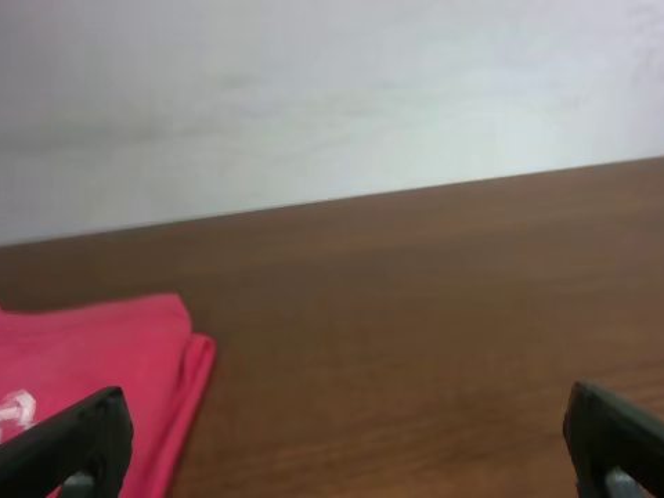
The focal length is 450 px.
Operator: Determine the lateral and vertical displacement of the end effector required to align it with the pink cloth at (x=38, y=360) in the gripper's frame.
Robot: 22.1cm to the left and 13.6cm down
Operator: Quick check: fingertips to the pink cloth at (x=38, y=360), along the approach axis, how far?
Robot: About 17.7cm
